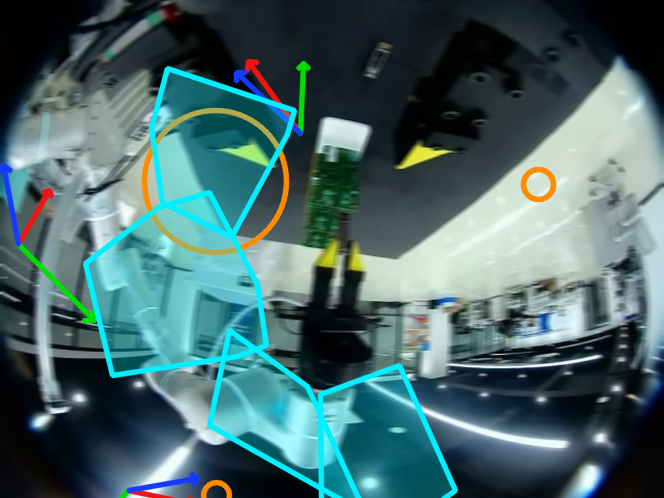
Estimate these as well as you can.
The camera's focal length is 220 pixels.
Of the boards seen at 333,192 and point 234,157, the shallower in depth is the boards seen at 333,192.
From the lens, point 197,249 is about two hundred twenty-three centimetres away.
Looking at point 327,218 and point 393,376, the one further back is point 393,376.
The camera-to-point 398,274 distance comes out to three hundred seventy-four centimetres.
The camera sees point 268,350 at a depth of four hundred eighty-nine centimetres.
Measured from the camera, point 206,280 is two hundred fifteen centimetres away.
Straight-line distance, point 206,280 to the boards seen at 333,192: two hundred thirty-six centimetres.
